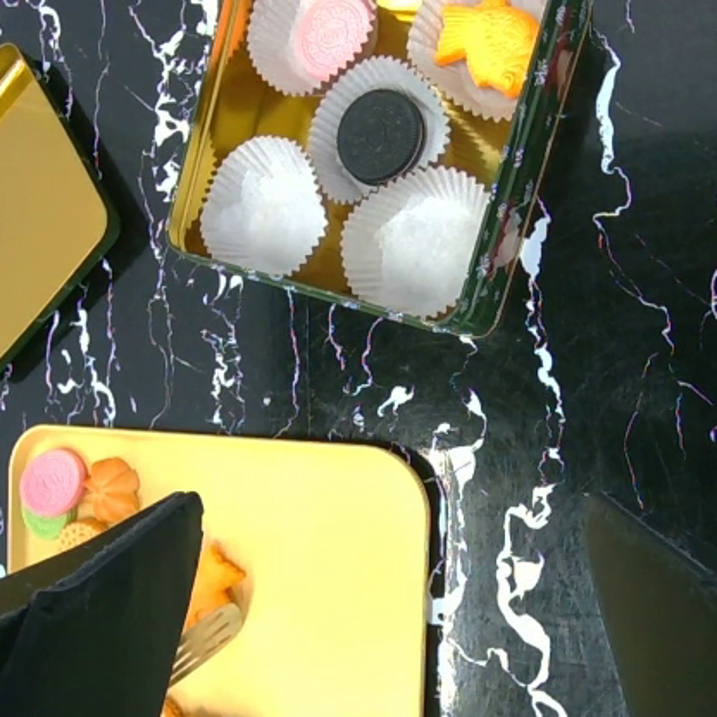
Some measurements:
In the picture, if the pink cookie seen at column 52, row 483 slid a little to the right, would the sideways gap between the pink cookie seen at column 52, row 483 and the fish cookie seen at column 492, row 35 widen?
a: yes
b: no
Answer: b
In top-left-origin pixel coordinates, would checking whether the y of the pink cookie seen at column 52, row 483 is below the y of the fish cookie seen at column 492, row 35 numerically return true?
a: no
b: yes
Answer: a
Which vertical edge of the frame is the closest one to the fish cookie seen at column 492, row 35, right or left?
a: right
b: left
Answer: a
